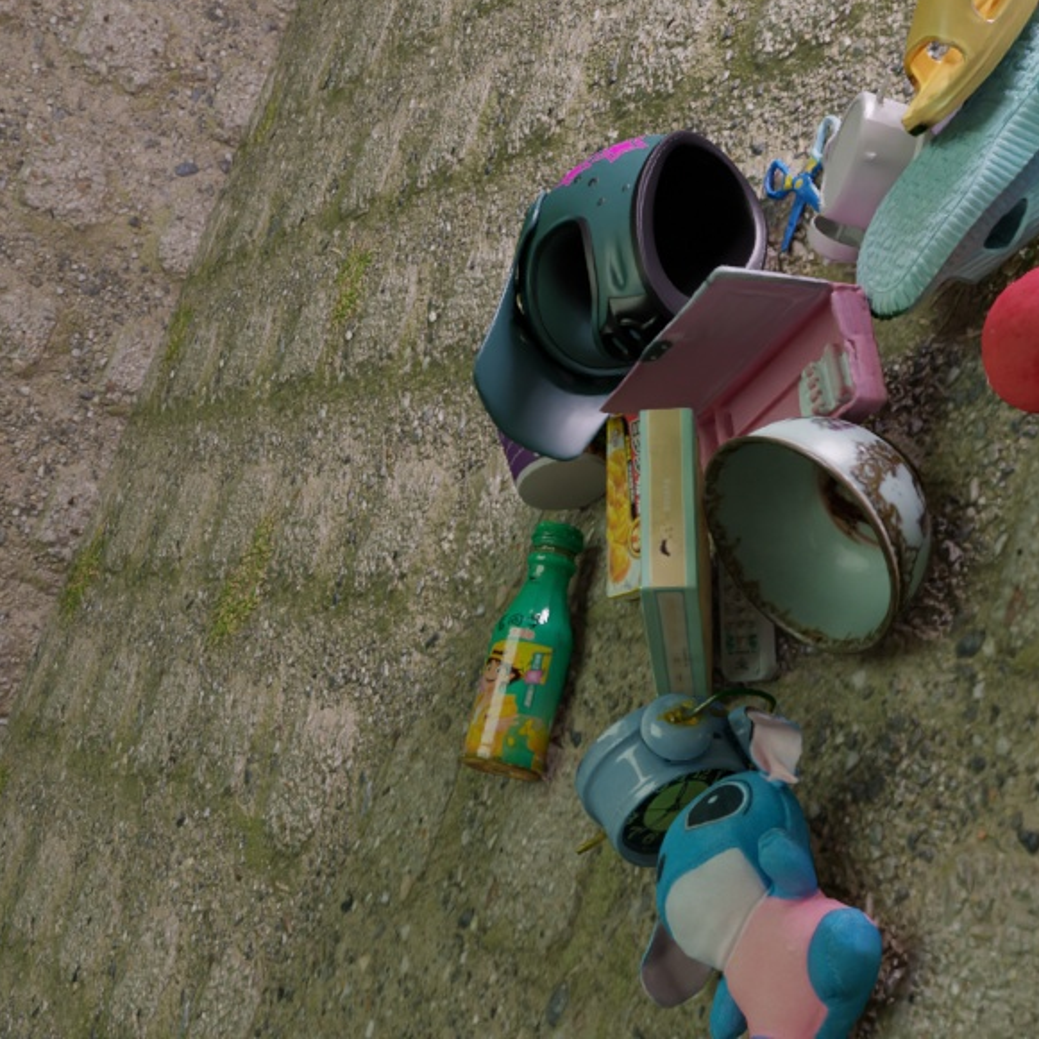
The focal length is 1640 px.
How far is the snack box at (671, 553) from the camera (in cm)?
114.9
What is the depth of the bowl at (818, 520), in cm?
106.3
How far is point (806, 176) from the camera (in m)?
1.349
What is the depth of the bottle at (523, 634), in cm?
135.8
